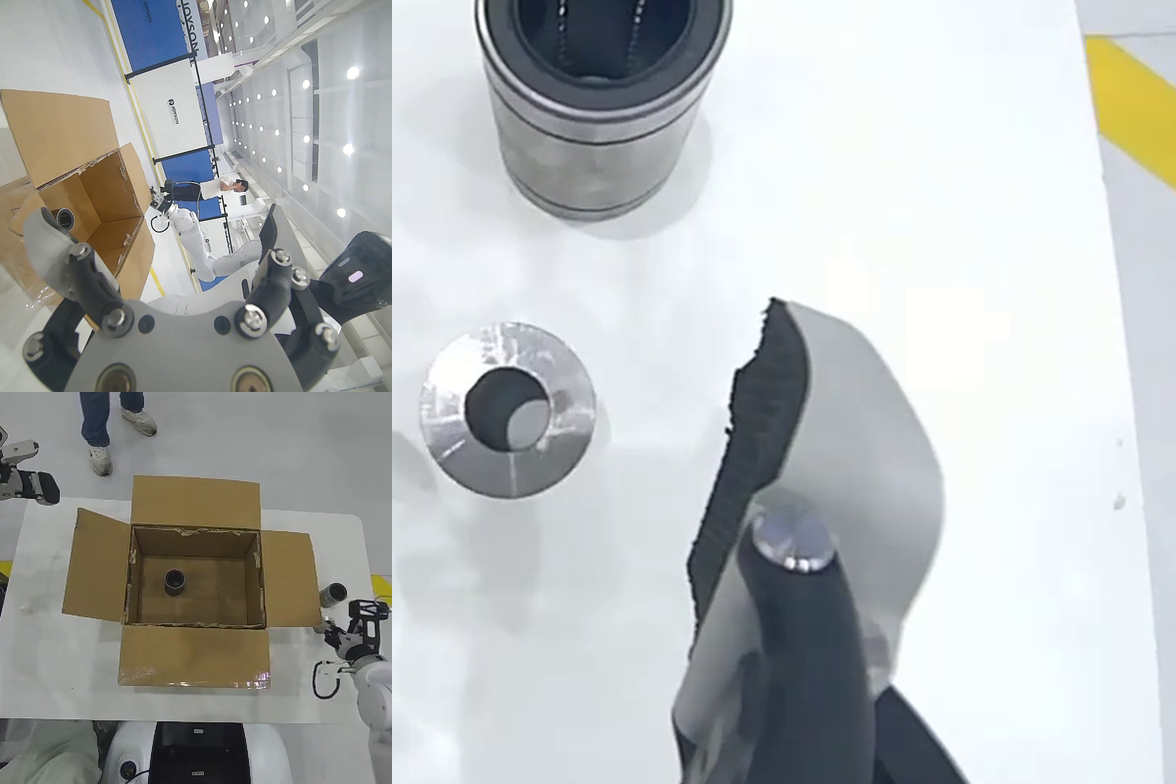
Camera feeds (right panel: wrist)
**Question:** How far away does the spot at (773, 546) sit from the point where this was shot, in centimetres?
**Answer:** 8.7 cm

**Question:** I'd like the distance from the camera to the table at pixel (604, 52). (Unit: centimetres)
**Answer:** 19.7 cm

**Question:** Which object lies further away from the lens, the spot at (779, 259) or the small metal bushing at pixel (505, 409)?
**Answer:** the spot at (779, 259)

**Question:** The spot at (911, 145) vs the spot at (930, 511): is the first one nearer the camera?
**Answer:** no

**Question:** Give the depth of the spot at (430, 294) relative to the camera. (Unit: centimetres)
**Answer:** 19.6 cm

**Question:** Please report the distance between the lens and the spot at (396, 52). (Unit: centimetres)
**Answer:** 19.7 cm

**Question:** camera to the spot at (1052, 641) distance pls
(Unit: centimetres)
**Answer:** 23.3 cm

